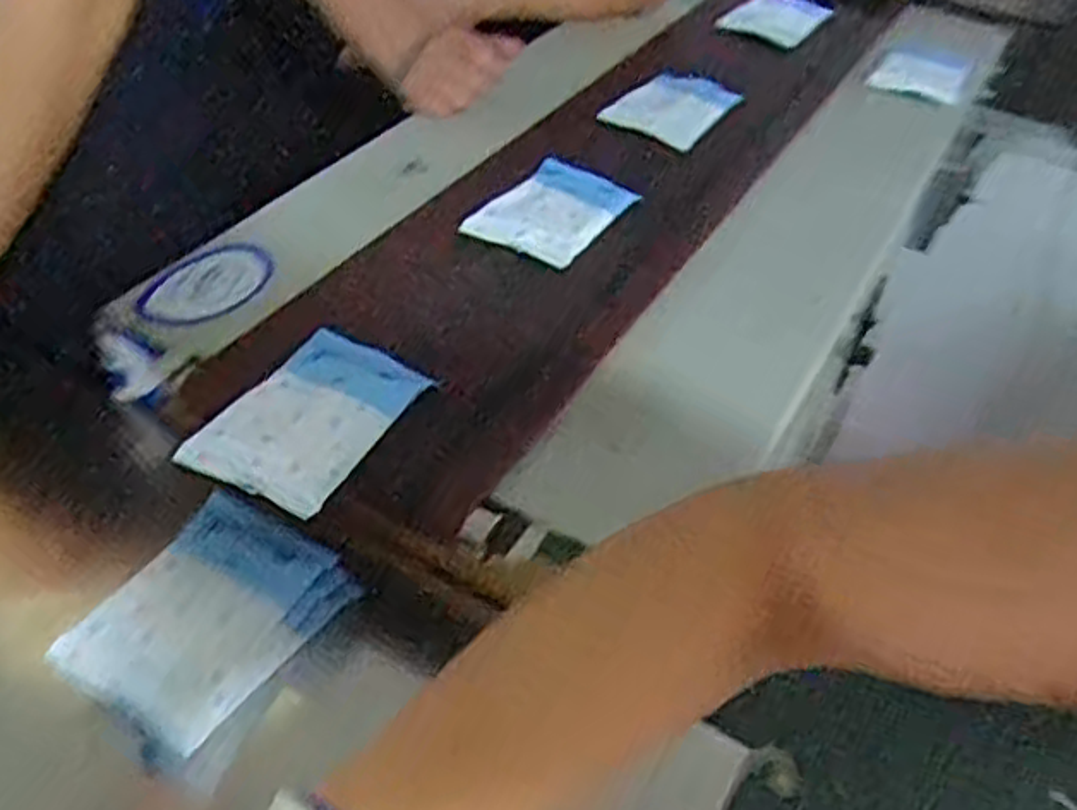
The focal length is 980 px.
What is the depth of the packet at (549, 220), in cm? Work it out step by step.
Opposite edges: (457, 229), (641, 197)
Real size ≈ 13.9 cm
Apparent size = √((641 − 457)² + (229 − 197)²) = 187 px
Distance = focal length × real size / apparent size = 980 × 13.9 / 187 = 72.8 cm
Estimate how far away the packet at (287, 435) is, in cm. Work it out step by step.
Opposite edges: (172, 460), (434, 382)
Real size ≈ 15.5 cm
Apparent size = √((434 − 172)² + (460 − 382)²) = 273 px
Distance = focal length × real size / apparent size = 980 × 15.5 / 273 = 55.6 cm
